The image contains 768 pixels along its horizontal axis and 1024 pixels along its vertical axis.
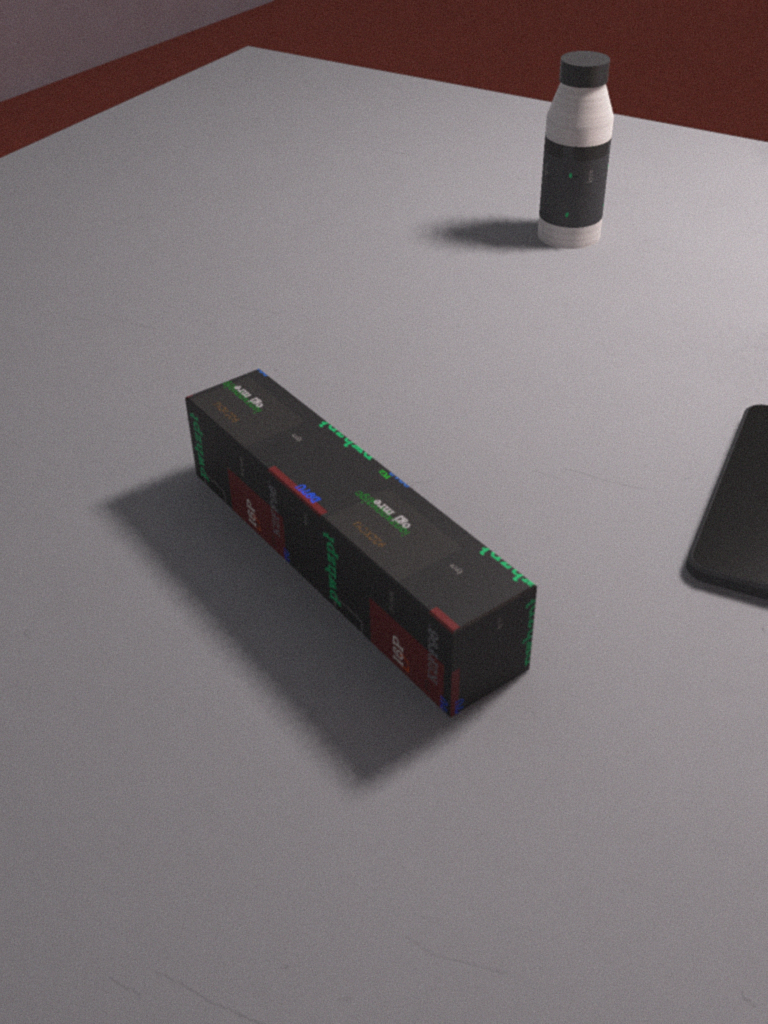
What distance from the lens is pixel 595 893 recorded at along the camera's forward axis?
1.244ft

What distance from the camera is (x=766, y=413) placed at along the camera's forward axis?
1.915 feet

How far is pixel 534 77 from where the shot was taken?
3.83m

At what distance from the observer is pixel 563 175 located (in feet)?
2.37

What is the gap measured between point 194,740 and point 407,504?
12.7cm

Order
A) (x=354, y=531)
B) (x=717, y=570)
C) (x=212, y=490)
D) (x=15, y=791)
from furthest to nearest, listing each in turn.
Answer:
(x=212, y=490) → (x=717, y=570) → (x=354, y=531) → (x=15, y=791)

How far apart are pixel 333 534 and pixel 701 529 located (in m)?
0.17

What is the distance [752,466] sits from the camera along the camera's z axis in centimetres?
54.9

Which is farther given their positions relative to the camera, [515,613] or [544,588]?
[544,588]

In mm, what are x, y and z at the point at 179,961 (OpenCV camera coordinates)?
(-66, 145, 363)

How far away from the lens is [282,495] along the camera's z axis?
485 millimetres

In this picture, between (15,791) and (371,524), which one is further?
(371,524)

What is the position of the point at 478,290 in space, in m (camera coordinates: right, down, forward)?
(0.059, -0.139, 0.709)

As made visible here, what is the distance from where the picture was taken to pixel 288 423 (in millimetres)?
514

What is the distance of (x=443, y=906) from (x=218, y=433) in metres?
0.24

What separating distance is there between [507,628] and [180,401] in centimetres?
26.5

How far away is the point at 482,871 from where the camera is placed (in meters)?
0.39
